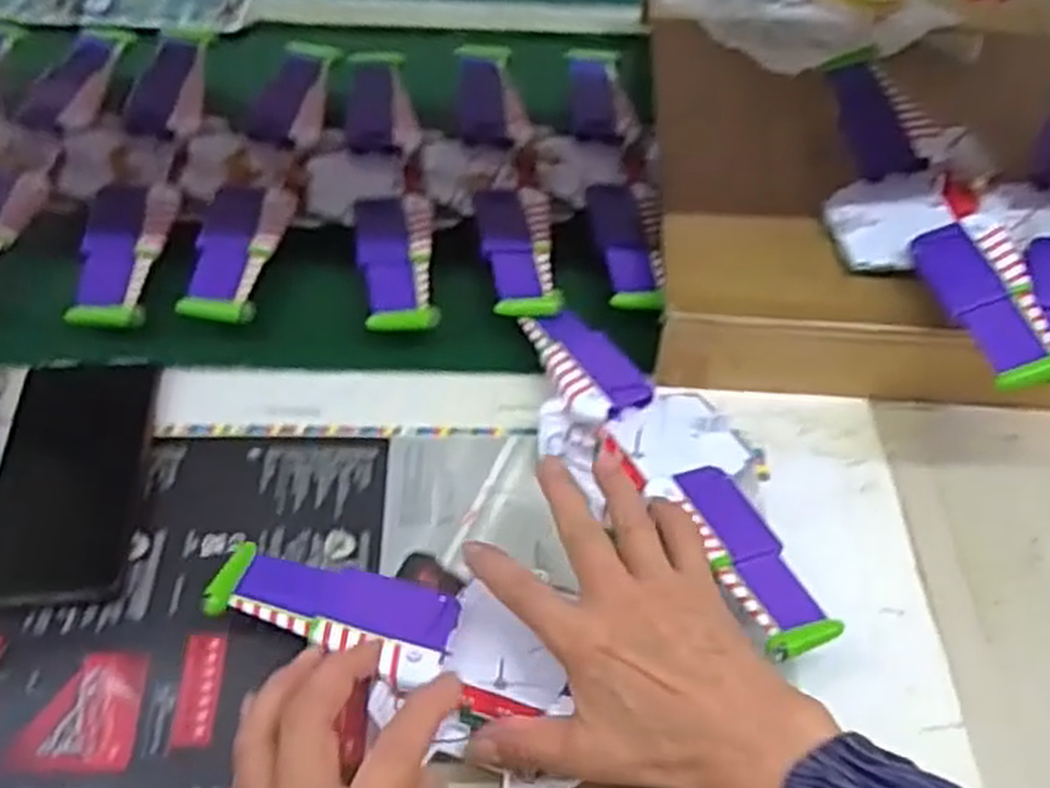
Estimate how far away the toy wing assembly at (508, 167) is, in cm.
65.4
